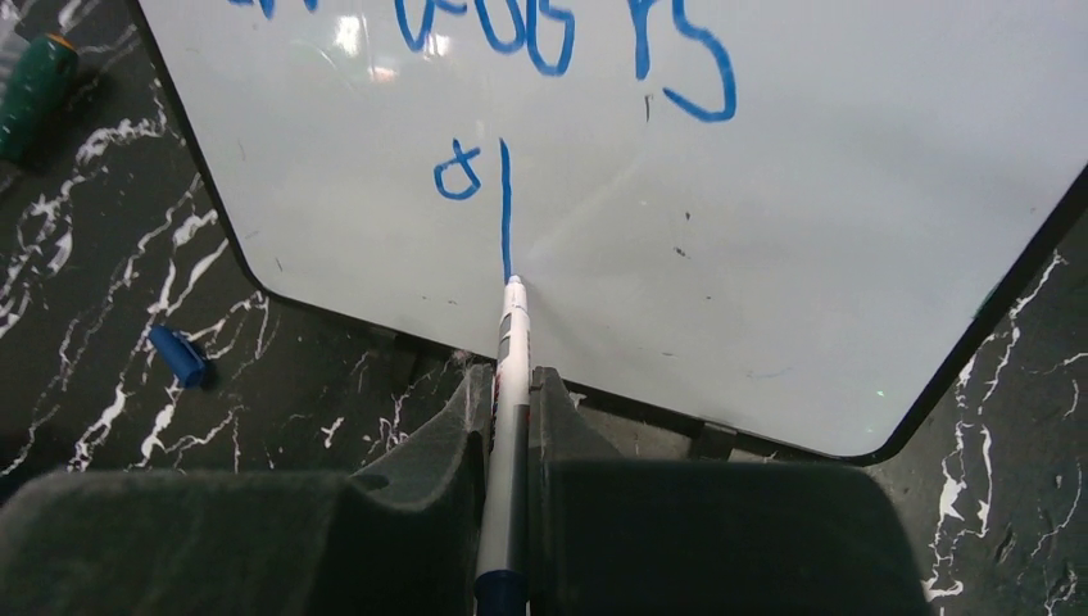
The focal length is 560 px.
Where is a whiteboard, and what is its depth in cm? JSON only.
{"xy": [794, 163], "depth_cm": 15.4}
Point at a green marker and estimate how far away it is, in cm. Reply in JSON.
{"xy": [42, 73], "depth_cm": 36.0}
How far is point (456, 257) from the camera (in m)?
0.219
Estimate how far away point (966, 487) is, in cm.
22.6
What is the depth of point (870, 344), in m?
0.182
